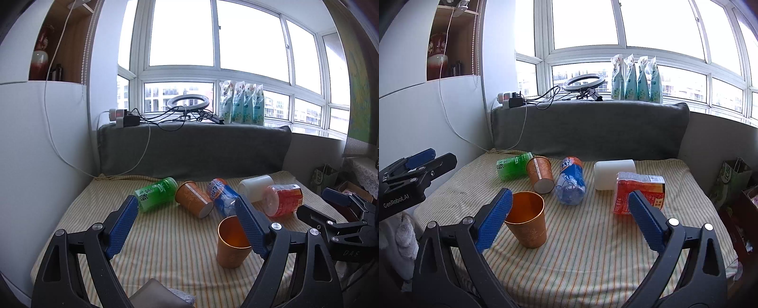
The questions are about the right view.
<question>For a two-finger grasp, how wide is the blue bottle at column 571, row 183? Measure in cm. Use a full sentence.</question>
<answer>To grasp the blue bottle at column 571, row 183, the gripper must open about 6.2cm.</answer>
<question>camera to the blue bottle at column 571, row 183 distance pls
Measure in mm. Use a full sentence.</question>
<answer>The blue bottle at column 571, row 183 sits 301mm from the camera.</answer>
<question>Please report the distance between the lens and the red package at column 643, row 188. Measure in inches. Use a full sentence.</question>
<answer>Relative to the camera, the red package at column 643, row 188 sits at a depth of 9.3in.</answer>
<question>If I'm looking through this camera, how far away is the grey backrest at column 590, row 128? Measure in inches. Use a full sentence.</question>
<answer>From where the picture was taken, the grey backrest at column 590, row 128 is about 20.9in away.</answer>
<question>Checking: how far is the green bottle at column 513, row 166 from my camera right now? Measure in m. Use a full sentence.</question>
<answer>Along the camera's viewing axis, the green bottle at column 513, row 166 is 0.424m out.</answer>
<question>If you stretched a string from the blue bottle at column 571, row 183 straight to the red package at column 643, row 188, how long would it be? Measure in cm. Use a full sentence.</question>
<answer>A straight line from the blue bottle at column 571, row 183 to the red package at column 643, row 188 would be 14.7cm long.</answer>
